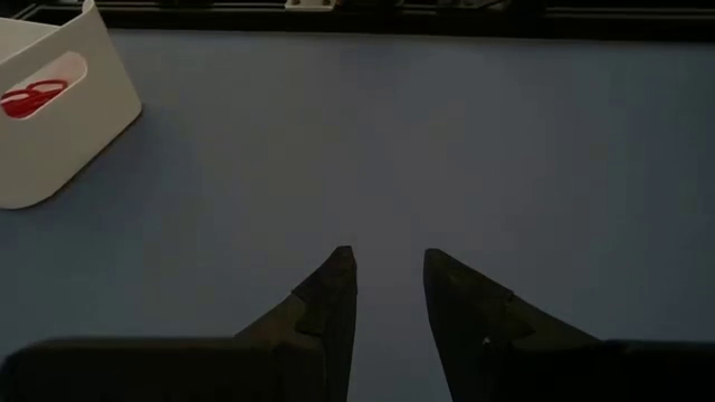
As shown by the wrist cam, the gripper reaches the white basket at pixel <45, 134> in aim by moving up.
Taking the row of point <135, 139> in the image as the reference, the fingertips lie below it.
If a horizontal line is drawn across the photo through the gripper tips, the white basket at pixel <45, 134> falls above it.
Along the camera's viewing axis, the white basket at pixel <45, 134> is 9 in out.
